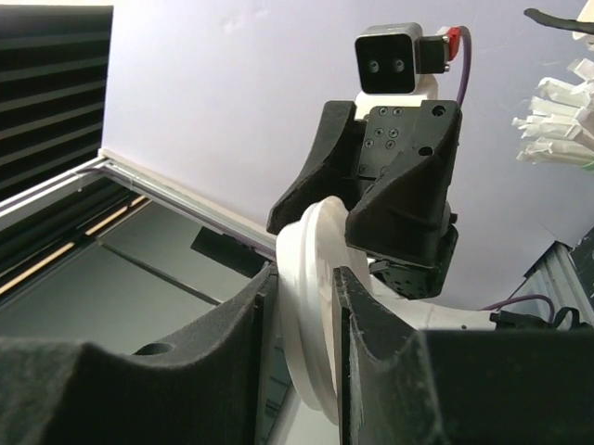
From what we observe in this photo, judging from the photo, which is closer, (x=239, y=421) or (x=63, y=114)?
(x=239, y=421)

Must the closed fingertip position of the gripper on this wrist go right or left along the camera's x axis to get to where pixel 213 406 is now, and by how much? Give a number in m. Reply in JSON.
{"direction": "left", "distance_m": 0.017}

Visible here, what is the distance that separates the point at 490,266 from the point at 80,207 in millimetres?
3339

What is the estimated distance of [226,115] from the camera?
798mm

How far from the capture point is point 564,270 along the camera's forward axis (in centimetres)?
66.2

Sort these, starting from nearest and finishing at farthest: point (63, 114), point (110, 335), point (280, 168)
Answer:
point (280, 168)
point (63, 114)
point (110, 335)

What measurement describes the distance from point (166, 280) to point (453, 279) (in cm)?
290.3

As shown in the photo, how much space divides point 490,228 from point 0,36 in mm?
2385

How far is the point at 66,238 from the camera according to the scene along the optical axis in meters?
3.29

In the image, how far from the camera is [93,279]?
3.23 metres

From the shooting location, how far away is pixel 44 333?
2822 millimetres

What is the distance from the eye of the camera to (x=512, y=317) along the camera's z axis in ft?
1.59

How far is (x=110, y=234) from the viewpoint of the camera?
3.62 metres

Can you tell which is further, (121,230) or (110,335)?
(121,230)

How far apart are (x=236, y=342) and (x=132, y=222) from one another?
397.5 centimetres

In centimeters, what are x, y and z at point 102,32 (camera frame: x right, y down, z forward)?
(-120.9, -118.3, 258.5)

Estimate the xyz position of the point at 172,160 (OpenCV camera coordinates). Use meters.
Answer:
(-0.269, -0.134, 0.893)

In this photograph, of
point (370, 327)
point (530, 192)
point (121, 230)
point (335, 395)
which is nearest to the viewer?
point (370, 327)

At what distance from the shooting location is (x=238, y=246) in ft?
3.36

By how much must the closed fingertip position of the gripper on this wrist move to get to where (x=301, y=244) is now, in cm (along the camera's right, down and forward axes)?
(0.0, -1.1, 1.0)

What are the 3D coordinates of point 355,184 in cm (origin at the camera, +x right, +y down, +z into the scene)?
(3.9, -2.5, 26.4)

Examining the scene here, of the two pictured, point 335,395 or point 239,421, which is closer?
point 239,421

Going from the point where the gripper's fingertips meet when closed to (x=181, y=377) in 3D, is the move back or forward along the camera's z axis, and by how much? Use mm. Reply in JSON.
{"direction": "back", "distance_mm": 94}

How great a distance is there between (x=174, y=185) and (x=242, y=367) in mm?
876

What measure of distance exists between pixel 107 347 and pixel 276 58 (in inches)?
106.89

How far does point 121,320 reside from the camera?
3.00 meters

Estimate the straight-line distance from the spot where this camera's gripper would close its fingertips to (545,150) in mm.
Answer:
423
